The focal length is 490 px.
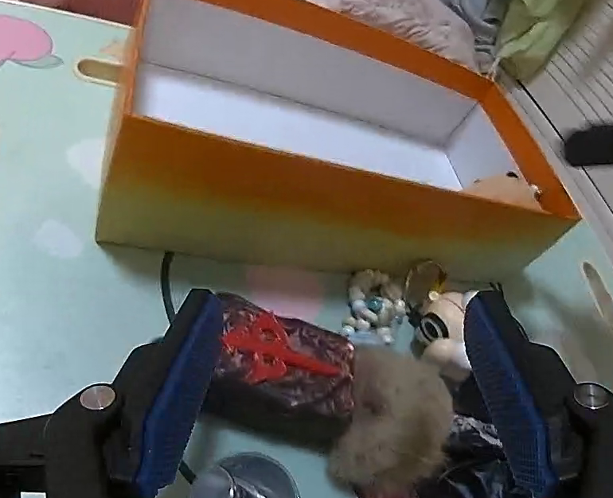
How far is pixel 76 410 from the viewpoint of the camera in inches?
2.94

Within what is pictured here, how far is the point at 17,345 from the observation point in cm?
14.3

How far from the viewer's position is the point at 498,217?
0.219 m

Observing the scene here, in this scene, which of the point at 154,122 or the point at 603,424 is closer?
the point at 603,424

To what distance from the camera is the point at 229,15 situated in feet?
0.768

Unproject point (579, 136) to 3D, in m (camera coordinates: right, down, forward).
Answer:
(0.129, -0.050, 0.200)

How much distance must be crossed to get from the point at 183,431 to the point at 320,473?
0.319ft

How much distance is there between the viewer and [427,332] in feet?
0.701

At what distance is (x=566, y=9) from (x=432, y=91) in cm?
89.5

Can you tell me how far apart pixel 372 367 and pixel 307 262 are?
6.8 cm

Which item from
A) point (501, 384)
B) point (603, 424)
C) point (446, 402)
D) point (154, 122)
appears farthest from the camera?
point (446, 402)

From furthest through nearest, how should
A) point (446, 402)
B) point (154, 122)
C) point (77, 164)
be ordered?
point (77, 164) → point (446, 402) → point (154, 122)

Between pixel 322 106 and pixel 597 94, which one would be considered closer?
pixel 322 106

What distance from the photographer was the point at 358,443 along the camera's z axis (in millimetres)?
154

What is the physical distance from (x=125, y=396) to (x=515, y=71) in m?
1.182

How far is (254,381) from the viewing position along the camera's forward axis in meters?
0.149

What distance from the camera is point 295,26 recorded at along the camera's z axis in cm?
24.8

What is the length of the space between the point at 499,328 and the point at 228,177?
100mm

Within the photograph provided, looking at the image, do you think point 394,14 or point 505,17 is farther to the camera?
point 505,17

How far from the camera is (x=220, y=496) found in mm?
135

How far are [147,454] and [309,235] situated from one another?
0.438 feet

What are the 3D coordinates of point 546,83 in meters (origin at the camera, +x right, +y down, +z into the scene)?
(0.558, -0.373, 0.990)

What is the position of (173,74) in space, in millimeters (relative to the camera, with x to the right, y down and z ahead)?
(-75, -95, 253)
